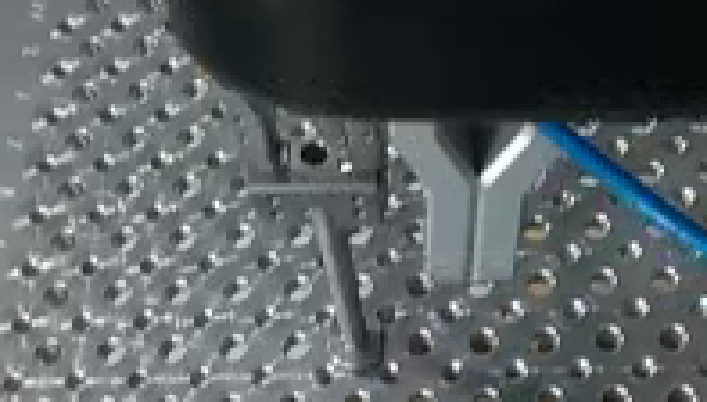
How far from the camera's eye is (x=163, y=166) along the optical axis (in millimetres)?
386

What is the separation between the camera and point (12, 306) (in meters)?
0.36

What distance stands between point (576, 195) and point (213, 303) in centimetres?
12.6

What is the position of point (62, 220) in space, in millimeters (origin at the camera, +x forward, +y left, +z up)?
(378, 100, -7)

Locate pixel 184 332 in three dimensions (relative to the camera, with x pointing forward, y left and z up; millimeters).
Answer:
(356, 55, -43)

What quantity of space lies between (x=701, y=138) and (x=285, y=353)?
0.16 metres

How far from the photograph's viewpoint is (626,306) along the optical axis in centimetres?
34.7

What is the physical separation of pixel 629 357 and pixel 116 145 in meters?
0.19

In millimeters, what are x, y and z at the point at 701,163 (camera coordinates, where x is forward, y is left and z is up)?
(367, -118, 13)

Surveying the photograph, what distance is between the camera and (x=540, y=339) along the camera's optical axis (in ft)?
1.14

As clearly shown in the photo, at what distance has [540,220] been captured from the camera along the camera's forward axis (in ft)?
1.19

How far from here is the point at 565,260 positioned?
0.36 meters

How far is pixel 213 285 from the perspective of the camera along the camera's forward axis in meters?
0.36

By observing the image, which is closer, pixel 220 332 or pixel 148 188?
pixel 220 332

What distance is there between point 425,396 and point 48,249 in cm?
13.7

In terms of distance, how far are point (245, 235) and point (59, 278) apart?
0.06 meters

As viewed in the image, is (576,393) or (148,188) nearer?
(576,393)

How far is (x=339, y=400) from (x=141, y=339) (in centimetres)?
6.8

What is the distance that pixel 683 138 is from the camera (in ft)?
1.22

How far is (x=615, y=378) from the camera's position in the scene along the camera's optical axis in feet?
1.10

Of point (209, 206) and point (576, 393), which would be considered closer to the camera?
point (576, 393)
